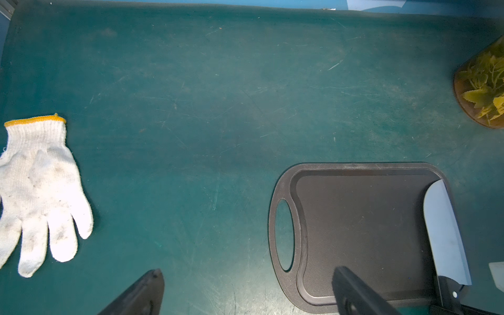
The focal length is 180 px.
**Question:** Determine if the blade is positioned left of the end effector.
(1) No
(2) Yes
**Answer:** 1

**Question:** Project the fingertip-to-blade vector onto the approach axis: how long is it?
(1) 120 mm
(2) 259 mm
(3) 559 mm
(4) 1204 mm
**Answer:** 1

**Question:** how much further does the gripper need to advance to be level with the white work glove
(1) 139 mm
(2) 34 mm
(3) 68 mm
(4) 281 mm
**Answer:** 1

